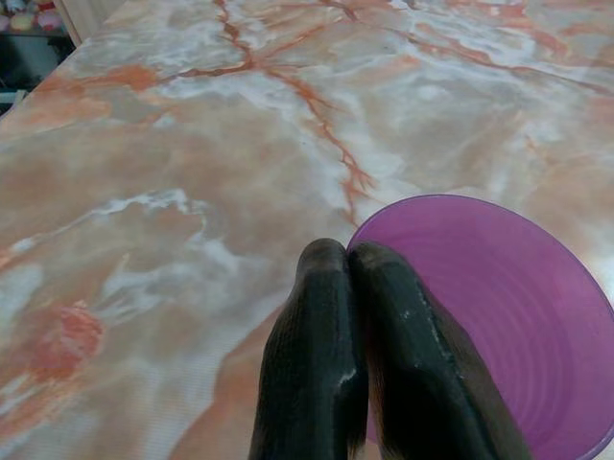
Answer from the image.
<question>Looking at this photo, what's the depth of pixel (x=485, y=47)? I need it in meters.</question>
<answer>Measured from the camera, pixel (x=485, y=47) is 0.396 meters away.</answer>
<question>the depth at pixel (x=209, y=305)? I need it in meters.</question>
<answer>The z-distance from the camera to pixel (x=209, y=305) is 0.208 meters.</answer>
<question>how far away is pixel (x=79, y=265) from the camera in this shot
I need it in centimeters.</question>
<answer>Pixel (x=79, y=265) lies at roughly 22.7 centimeters from the camera.</answer>
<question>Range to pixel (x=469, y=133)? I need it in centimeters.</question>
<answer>The distance between the lens and pixel (x=469, y=133) is 30.1 centimeters.</answer>
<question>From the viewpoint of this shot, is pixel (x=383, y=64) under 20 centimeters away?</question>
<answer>no</answer>
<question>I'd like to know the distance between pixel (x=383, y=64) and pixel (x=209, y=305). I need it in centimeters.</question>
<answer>The actual distance between pixel (x=383, y=64) and pixel (x=209, y=305) is close to 29.0 centimeters.</answer>
